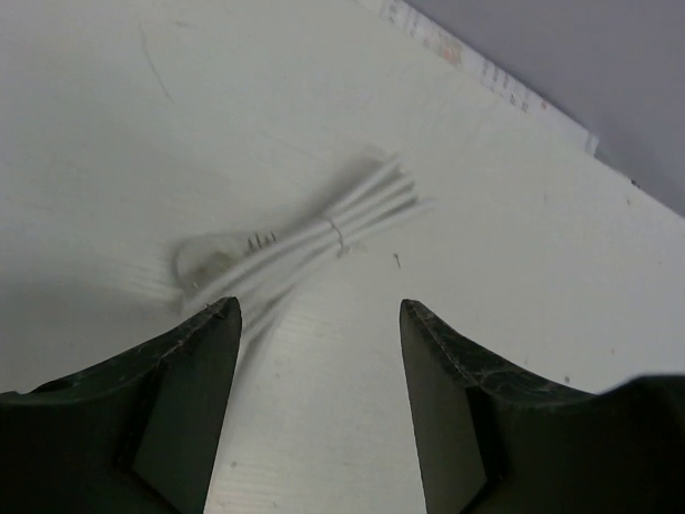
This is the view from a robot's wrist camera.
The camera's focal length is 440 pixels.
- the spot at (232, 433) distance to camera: 24.1 centimetres
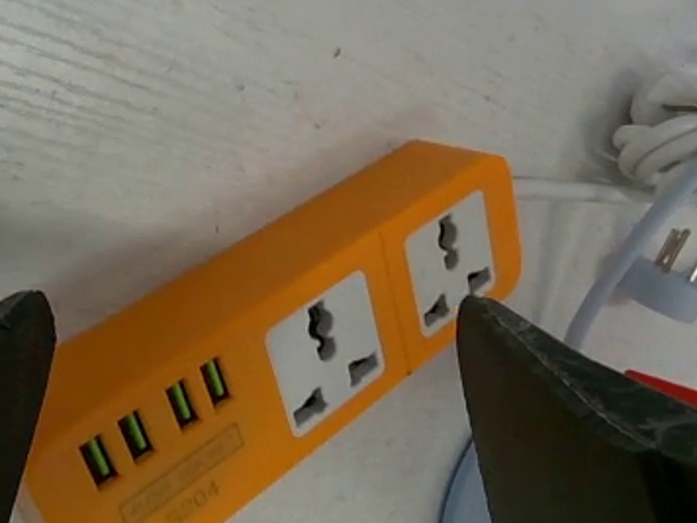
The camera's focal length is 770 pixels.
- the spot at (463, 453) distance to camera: 30.9 centimetres
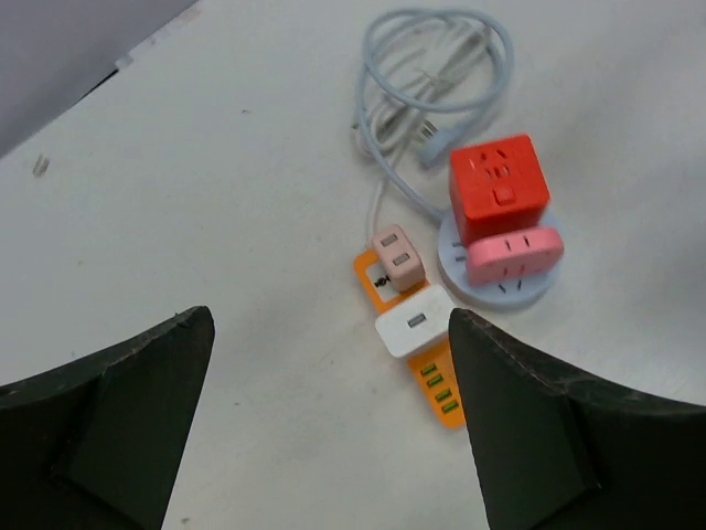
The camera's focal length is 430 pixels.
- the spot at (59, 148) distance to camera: 52.1 centimetres
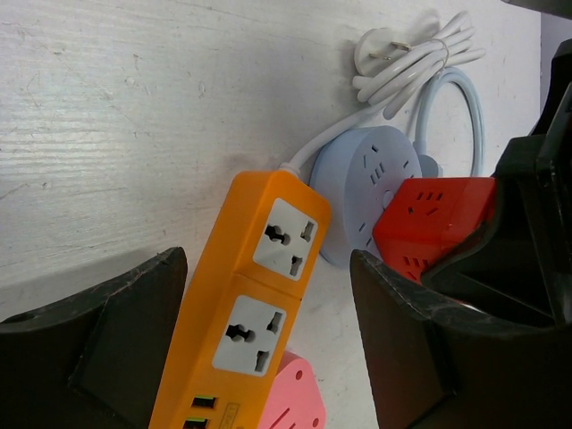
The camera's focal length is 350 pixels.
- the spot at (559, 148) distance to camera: 11.1 centimetres
